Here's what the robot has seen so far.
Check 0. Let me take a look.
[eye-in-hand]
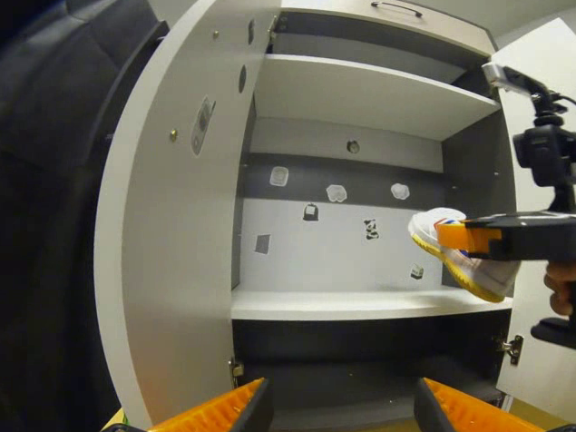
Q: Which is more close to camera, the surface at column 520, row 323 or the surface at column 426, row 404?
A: surface at column 426, row 404
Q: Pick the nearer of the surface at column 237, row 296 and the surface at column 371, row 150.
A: surface at column 237, row 296
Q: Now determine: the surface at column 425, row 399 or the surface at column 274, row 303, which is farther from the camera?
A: surface at column 274, row 303
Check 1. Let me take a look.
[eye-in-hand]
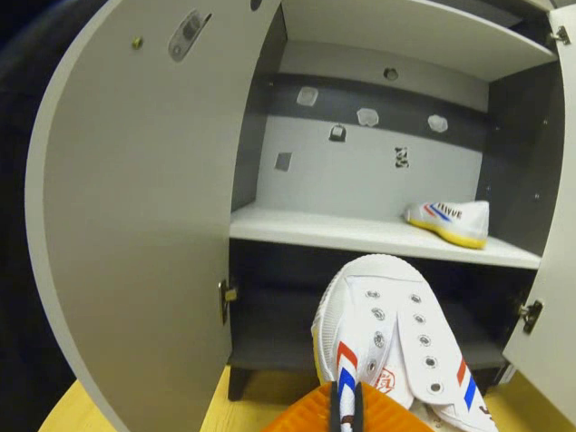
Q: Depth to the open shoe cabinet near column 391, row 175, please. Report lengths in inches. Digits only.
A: 22.0
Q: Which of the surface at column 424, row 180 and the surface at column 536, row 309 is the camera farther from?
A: surface at column 424, row 180
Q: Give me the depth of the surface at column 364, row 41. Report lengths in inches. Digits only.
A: 20.4
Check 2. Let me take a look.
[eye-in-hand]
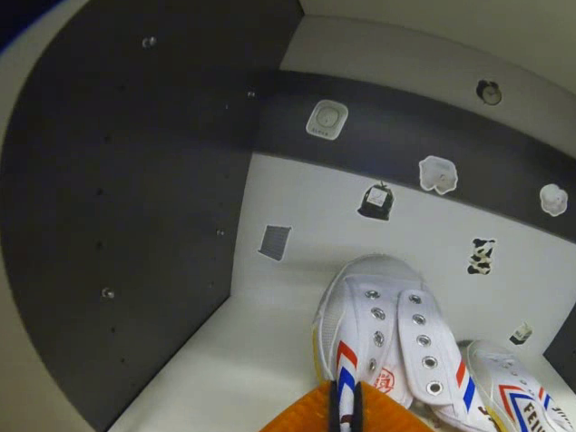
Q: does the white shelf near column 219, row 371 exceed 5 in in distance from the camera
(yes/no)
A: Yes
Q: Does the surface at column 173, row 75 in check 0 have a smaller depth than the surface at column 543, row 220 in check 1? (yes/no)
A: Yes
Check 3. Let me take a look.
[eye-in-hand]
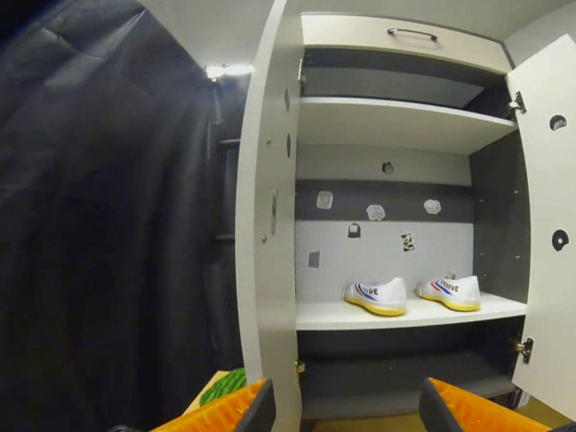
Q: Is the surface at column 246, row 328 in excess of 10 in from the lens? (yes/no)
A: No
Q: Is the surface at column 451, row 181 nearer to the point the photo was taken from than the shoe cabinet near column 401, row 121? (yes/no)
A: No
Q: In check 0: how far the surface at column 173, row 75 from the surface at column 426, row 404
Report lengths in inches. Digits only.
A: 8.6
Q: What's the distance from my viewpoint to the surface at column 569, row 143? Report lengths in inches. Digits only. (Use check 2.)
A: 8.2
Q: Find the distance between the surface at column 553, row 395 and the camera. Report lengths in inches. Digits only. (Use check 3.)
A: 9.6
